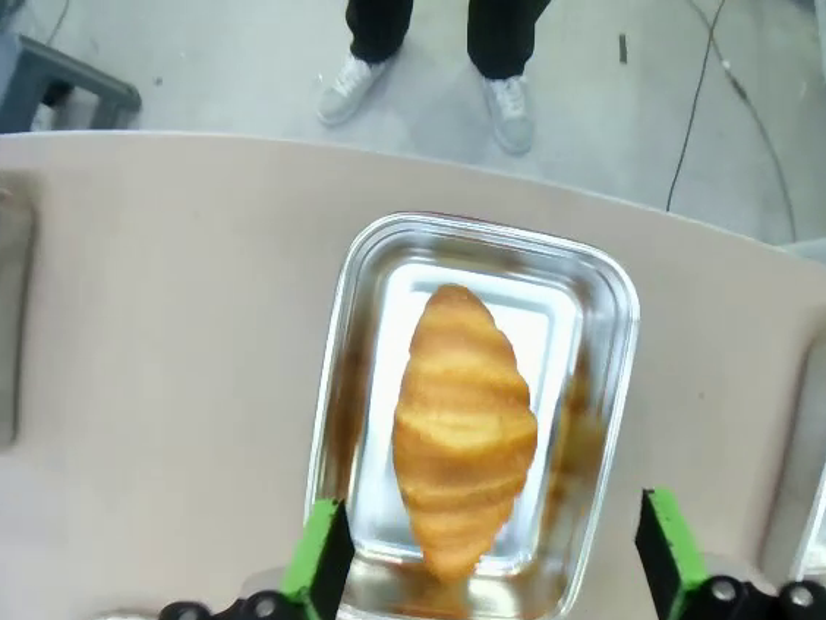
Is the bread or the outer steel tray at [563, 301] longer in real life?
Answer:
The outer steel tray
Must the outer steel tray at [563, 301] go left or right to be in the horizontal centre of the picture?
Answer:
Left
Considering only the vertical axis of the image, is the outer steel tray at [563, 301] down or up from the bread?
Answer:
Up
